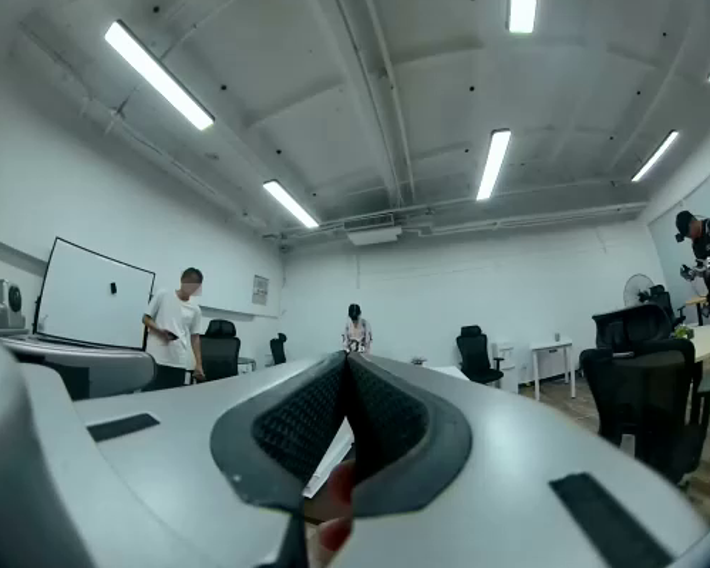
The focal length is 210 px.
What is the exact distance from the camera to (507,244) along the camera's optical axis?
366.0cm

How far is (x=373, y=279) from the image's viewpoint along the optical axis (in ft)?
14.60

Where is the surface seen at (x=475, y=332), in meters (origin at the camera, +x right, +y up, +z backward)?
(2.034, -0.860, -3.402)

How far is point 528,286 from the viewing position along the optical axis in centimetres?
339.5

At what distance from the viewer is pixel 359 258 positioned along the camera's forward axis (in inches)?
183.26

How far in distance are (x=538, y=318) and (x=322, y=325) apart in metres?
4.22

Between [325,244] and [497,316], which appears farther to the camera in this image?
[325,244]

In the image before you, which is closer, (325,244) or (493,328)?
(493,328)

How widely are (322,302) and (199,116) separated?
395.1 cm

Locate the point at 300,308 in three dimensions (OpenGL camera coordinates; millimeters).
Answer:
(-1230, -567, -4871)

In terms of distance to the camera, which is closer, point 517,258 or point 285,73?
point 285,73

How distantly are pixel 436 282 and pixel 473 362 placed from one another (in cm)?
157.2

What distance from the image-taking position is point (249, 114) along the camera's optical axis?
1966 millimetres

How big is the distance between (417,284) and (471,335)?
136.4 centimetres

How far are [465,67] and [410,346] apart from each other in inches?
169.68

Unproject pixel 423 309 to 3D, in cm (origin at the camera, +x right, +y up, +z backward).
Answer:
(128.6, -50.0, -400.6)

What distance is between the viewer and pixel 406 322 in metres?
4.07

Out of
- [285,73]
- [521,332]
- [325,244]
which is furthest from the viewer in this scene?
[325,244]

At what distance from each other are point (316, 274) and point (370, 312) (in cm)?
155.1

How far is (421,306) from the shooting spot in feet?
13.20

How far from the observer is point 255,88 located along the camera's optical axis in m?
1.66

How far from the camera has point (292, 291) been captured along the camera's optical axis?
5.05 metres

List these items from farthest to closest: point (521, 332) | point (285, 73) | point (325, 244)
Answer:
point (325, 244), point (521, 332), point (285, 73)
